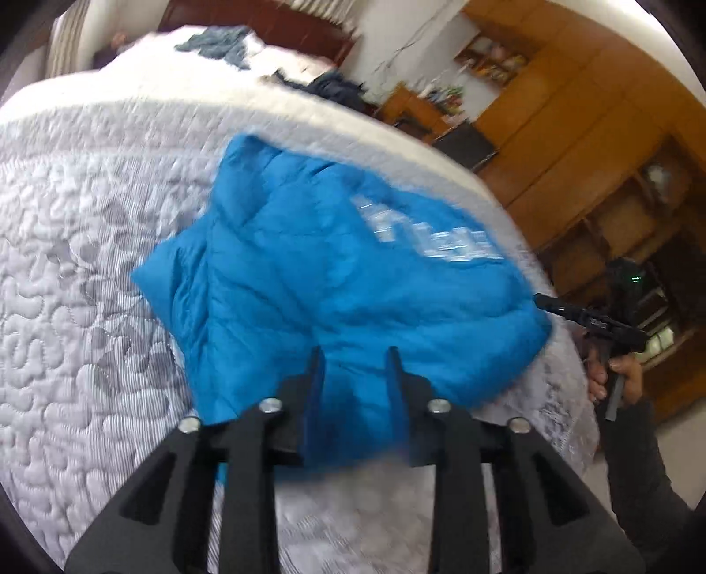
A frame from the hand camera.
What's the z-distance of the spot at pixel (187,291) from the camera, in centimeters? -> Around 14.0 cm.
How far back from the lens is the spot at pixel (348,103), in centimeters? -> Roughly 63.2 cm.
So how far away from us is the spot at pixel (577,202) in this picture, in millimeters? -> Estimated at 1135 mm.
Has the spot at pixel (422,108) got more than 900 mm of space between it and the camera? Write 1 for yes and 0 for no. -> 1
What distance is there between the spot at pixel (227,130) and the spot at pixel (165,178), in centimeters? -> About 13.8 cm apart.
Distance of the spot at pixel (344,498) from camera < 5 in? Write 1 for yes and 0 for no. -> 0
